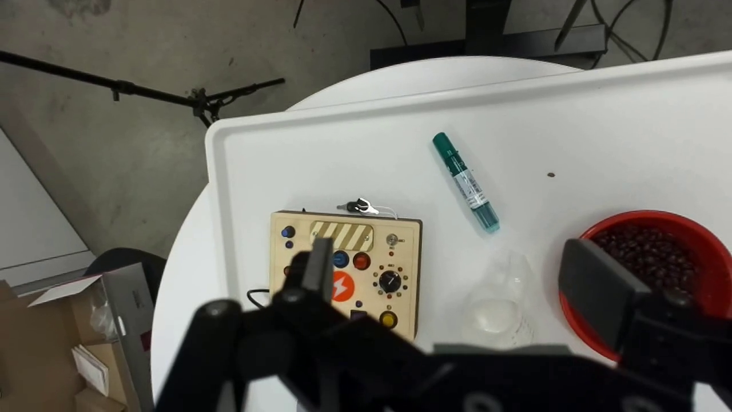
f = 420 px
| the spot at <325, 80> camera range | 130.4 cm |
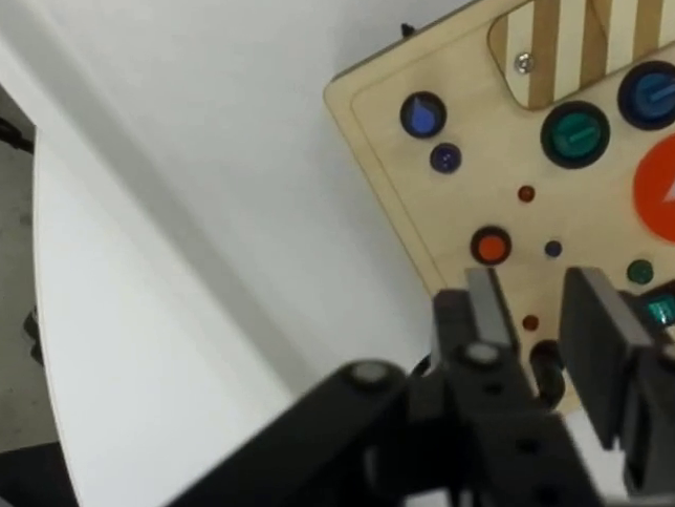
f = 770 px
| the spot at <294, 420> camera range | 11.0 cm |
